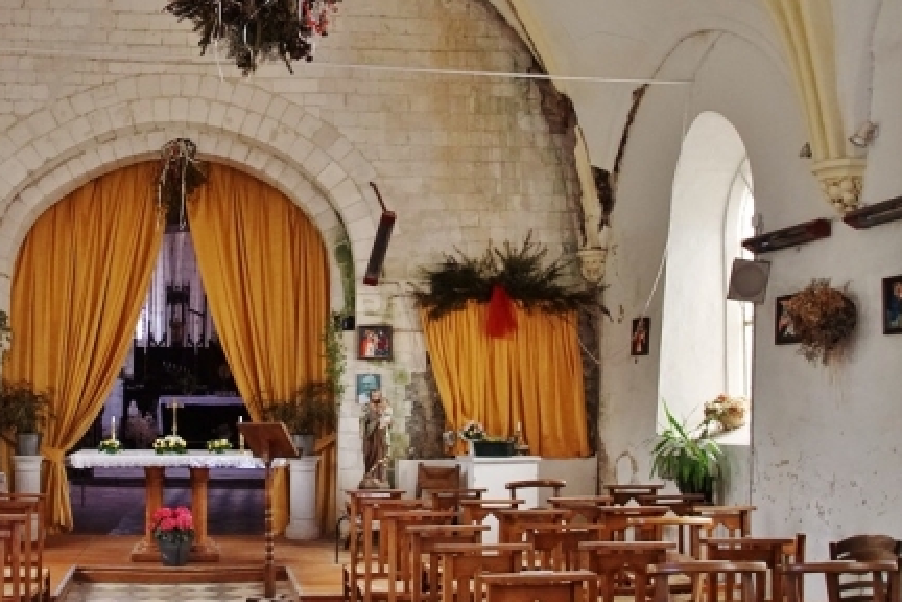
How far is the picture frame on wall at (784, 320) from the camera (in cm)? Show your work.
Edge pixels: (781, 295), (788, 345)
Actual span ≈ 35.9 cm
Span in the image = √((788 − 781)² + (345 − 295)²) = 50 px
Focal length ≈ 1410 px
Distance from the camera = focal length × actual span / span in the image = 1410 × 35.9 / 50 = 1012.4 cm
